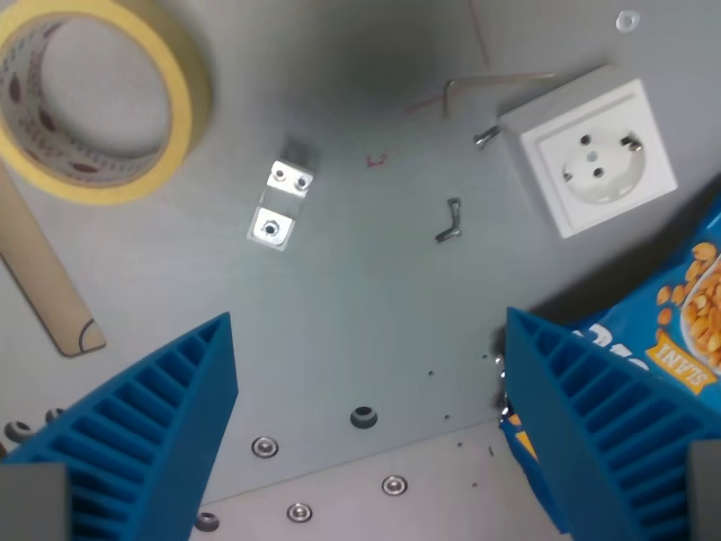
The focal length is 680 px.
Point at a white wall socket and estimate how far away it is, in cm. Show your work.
Position in the image: (589, 143)
Edges: (563, 86), (621, 214)
Apparent span = √((621 − 563)² + (214 − 86)²) = 141 px
True span ≈ 7.4 cm
Distance = focal length × true span ÷ apparent span = 680 × 7.4 ÷ 141 = 35.7 cm
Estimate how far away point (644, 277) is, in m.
0.422
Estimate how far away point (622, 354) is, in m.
0.387
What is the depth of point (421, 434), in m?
0.467
